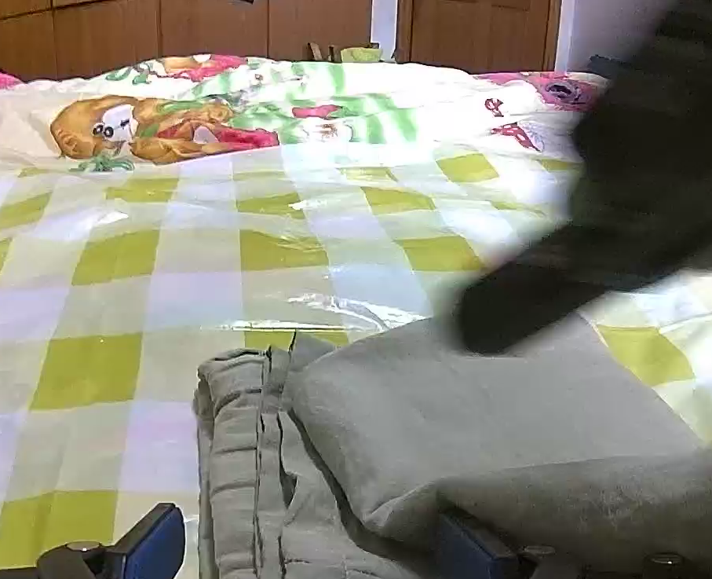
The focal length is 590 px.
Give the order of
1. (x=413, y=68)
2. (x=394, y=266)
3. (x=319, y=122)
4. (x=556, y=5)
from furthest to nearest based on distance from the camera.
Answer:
(x=556, y=5)
(x=413, y=68)
(x=319, y=122)
(x=394, y=266)

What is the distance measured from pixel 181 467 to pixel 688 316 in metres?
0.353

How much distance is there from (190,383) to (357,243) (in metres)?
0.186

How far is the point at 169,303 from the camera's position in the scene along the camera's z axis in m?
0.326

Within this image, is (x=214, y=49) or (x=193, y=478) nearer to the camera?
(x=193, y=478)

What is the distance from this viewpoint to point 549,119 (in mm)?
837

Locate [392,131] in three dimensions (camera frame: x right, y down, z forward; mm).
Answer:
(47, -197, 703)

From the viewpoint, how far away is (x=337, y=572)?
0.452 ft

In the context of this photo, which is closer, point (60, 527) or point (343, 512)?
point (343, 512)

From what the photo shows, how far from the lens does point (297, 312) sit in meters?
0.324

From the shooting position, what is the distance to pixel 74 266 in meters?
0.355

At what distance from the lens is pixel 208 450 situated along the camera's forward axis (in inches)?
9.00

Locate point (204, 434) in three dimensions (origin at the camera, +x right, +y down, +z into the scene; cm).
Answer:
(-6.5, 6.2, 23.7)

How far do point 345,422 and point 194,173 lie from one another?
0.460 meters

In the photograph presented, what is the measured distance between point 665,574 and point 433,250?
34.4 cm

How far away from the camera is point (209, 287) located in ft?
1.120

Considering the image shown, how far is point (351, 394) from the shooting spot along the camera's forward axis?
0.197 metres
